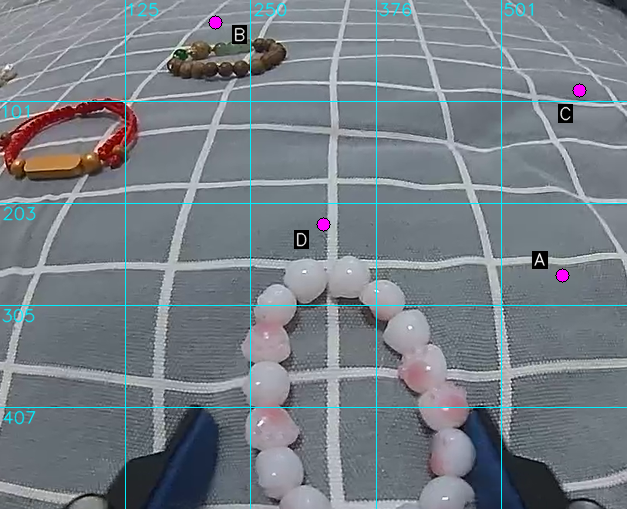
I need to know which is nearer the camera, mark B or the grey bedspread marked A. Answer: The grey bedspread marked A.
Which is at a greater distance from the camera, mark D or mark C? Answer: Mark C.
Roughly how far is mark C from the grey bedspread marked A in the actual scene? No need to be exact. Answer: 14cm.
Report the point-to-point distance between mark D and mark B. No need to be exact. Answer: 23cm.
